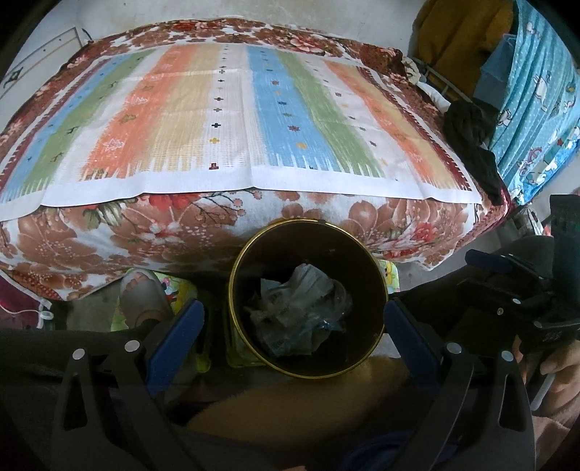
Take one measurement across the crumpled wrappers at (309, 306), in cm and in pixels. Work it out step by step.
Real size: about 19.6 cm
Opposite edges: (254, 330), (347, 291)
Apparent size = sqrt((347 - 254)^2 + (330 - 291)^2) = 101 px
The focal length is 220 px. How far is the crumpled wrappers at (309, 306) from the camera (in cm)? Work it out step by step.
Distance from the camera = focal length * real size / apparent size = 220 * 19.6 / 101 = 42.7 cm
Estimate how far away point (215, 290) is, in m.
0.583
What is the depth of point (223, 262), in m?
0.407
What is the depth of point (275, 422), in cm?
22.5
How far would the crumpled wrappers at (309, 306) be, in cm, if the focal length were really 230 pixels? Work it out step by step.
Distance from the camera = focal length * real size / apparent size = 230 * 19.6 / 101 = 44.6 cm
